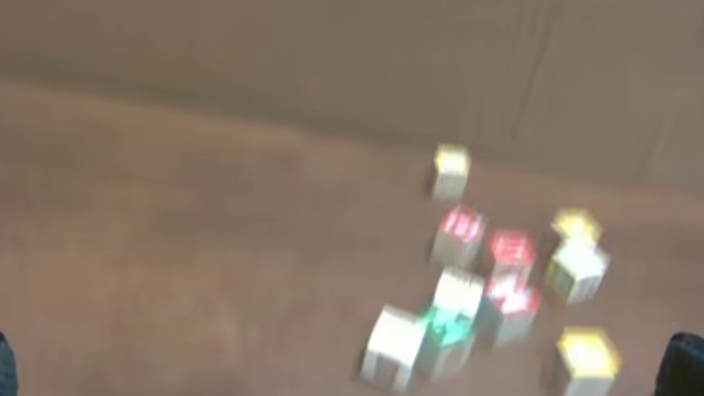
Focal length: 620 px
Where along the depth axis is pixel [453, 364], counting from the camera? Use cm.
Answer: 42.6
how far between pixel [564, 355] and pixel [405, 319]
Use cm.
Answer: 11.0
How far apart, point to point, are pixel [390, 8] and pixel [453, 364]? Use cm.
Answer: 35.0
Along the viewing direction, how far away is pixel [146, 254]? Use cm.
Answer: 46.8
